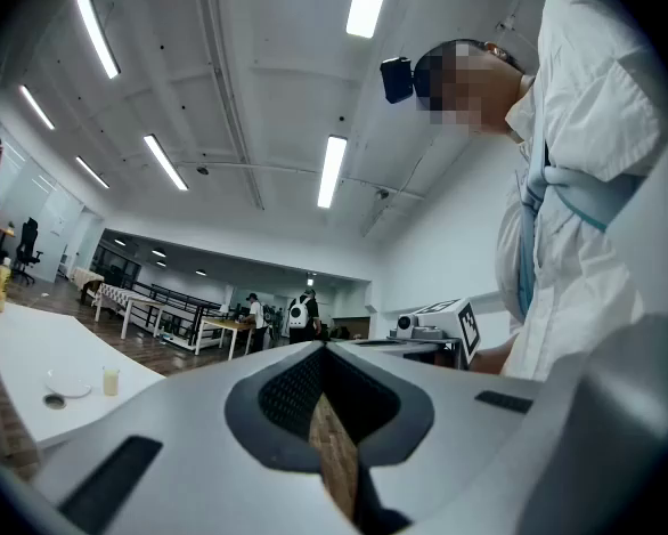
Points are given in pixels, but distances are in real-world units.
point (343, 314)–point (377, 196) distance: 3.92 metres
point (314, 197)–point (287, 153) distance: 0.98 metres
point (473, 175)–point (397, 201) distance: 1.24 metres
point (437, 140) distance from lens: 1.52 metres
lens-to-point (473, 175) distance: 1.40 metres
depth to point (287, 153): 2.24 metres
lens-to-point (377, 196) distance: 2.14 metres
